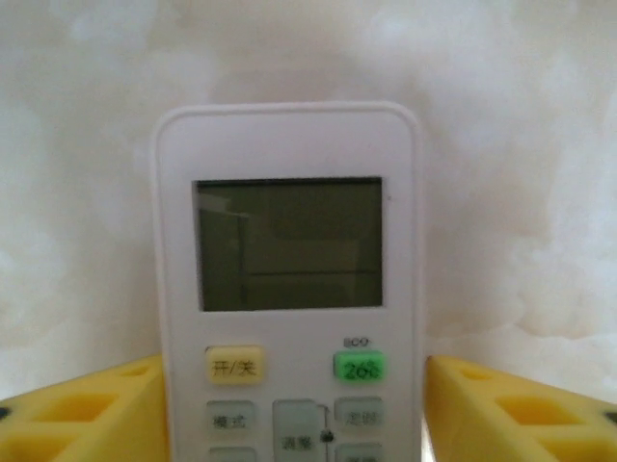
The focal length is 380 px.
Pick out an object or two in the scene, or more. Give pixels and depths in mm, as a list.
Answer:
- marbled table [521, 192]: 91 mm
- small white remote [290, 242]: 76 mm

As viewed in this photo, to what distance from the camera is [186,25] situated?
0.288 ft

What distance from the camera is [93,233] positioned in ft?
0.301

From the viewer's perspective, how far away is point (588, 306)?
0.308ft

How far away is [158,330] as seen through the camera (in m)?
0.094

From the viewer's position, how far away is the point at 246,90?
8.9cm

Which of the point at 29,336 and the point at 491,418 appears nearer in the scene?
the point at 491,418

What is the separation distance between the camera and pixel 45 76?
0.089m

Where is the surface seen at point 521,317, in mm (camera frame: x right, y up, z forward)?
(55, -21, 94)

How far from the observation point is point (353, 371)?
0.078m

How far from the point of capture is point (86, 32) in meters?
0.088

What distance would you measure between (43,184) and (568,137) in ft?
0.417

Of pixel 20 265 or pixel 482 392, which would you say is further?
pixel 20 265

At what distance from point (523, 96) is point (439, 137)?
0.022 meters

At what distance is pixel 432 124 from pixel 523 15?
3.3 centimetres

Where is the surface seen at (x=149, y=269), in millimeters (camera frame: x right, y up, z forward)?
(-37, -9, 93)

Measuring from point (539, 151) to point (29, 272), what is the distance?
128 millimetres
